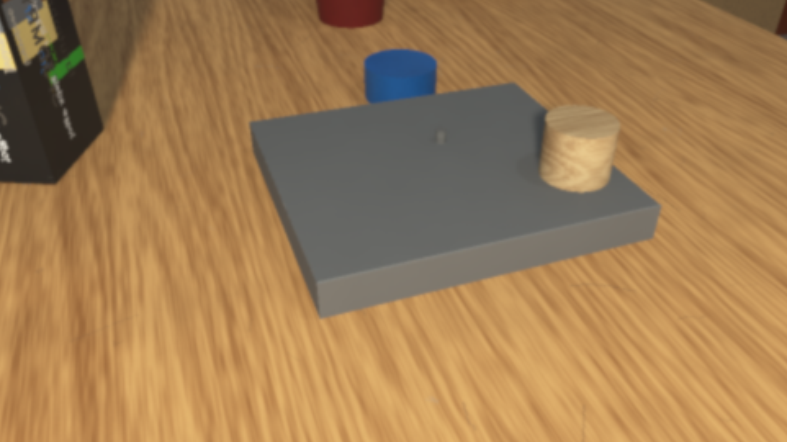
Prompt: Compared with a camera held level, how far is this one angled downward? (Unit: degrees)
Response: approx. 35 deg

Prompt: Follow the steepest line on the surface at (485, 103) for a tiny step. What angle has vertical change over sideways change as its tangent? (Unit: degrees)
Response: approx. 0 deg

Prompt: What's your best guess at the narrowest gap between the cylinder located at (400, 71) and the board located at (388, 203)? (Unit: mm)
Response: approx. 19 mm

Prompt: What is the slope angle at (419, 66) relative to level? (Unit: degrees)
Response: approx. 1 deg

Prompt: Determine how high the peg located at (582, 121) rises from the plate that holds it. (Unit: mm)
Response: approx. 25 mm

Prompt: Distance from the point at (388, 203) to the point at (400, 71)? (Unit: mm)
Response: approx. 131 mm

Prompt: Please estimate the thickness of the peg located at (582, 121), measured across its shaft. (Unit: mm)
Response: approx. 31 mm

